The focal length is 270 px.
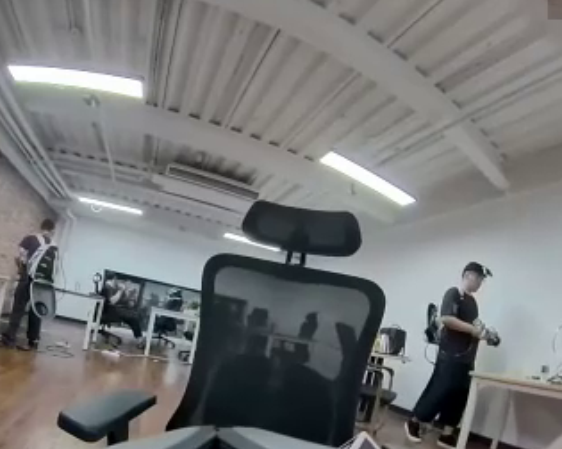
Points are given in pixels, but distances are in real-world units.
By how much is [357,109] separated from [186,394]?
2.803m

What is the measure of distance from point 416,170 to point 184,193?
320.0 cm

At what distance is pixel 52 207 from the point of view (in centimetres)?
387.1

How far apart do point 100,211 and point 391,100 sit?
446.6 cm

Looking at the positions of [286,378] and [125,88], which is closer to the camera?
[286,378]

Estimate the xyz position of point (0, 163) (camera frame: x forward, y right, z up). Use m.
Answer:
(2.347, -3.406, 1.057)

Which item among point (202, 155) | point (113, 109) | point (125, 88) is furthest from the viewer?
point (202, 155)

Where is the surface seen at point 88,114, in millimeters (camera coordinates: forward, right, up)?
(2418, -1934, 1298)

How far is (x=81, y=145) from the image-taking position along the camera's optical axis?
3300mm

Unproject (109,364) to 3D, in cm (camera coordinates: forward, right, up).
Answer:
(220.1, -179.0, -145.3)

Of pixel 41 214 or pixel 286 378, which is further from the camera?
pixel 41 214

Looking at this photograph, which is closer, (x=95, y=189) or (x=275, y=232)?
(x=275, y=232)

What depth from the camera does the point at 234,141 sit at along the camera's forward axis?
3134 mm

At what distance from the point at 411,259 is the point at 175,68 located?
3.540m

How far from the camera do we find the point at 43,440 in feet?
2.133

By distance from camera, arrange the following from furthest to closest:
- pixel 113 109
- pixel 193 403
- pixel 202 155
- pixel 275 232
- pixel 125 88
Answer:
pixel 202 155, pixel 113 109, pixel 125 88, pixel 275 232, pixel 193 403

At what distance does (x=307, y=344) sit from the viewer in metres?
0.670

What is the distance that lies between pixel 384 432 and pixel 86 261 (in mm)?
4825

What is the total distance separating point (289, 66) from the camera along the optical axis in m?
2.324

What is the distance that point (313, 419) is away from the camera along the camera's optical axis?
0.562m

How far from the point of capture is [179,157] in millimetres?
3756

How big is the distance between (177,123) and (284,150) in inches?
50.87

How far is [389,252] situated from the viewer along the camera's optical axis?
13.143 ft
